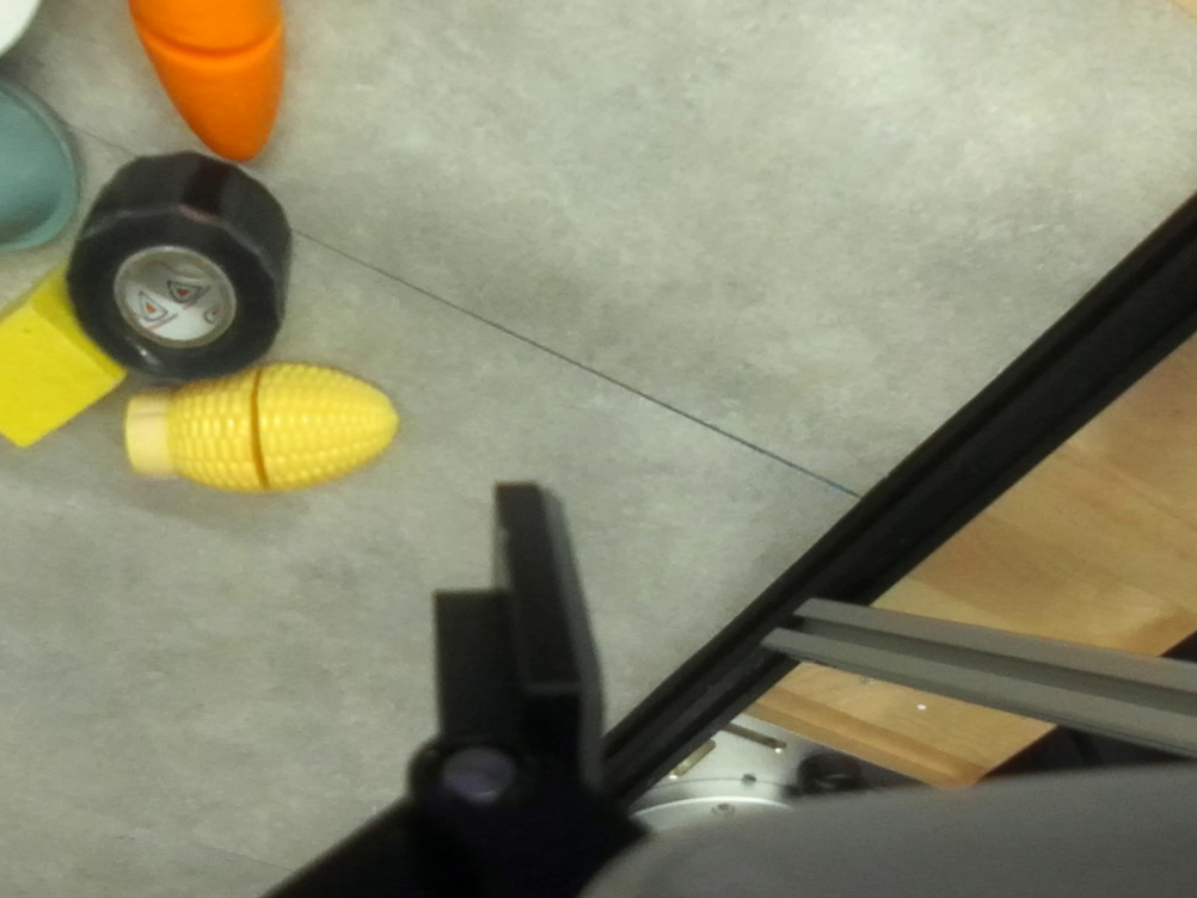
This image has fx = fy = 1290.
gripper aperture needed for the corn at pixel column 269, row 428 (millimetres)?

roughly 36 millimetres

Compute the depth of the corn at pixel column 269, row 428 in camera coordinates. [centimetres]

36.7 centimetres from the camera.

